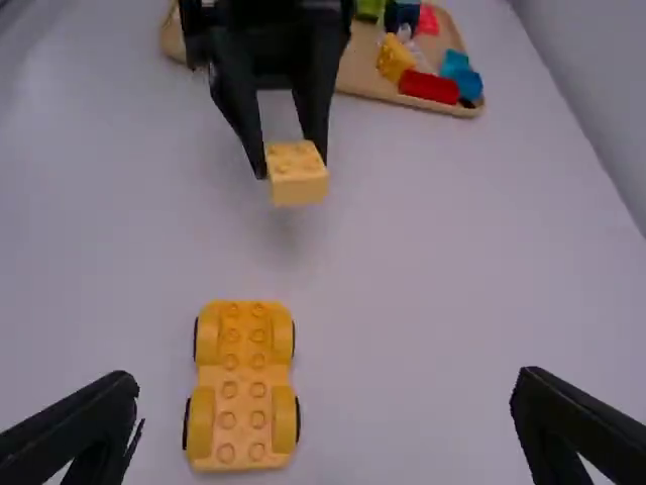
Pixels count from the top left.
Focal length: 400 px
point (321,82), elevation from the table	0.123 m
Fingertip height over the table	0.160 m
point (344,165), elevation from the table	0.000 m
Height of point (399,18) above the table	0.041 m
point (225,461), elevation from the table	0.019 m
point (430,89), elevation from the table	0.020 m
